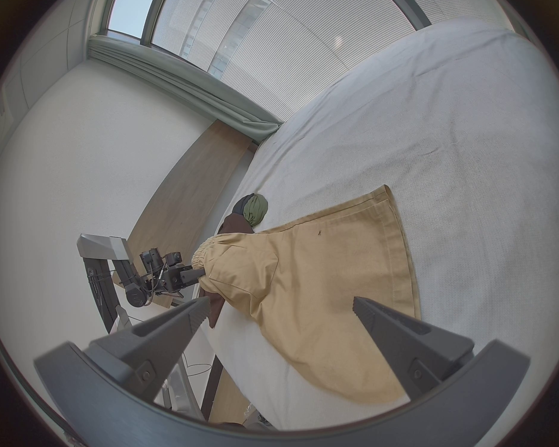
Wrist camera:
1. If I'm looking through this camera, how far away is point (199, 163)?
Roughly 1033 mm.
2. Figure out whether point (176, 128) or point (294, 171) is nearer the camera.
Point (294, 171).
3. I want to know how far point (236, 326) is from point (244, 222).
Roughly 351 mm.
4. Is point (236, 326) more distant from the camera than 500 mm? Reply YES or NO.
NO.
